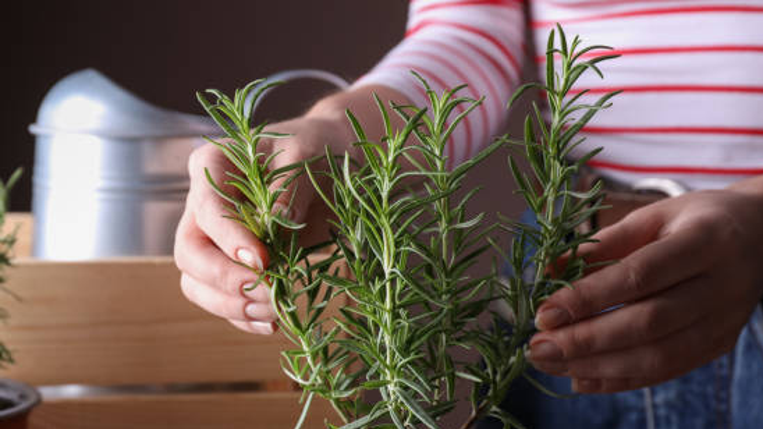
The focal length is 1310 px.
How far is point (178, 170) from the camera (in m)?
0.904
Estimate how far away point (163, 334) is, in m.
0.881
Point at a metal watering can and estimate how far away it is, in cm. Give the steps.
Pixel: (113, 167)
Opposite edges: (35, 223), (316, 70)
Apparent span = √((316 - 35)² + (223 - 70)²) = 320 px
Physical span ≈ 22.2 cm
Distance = focal length × physical span / apparent span = 1310 × 22.2 / 320 = 90.9 cm
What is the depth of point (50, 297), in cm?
87.6
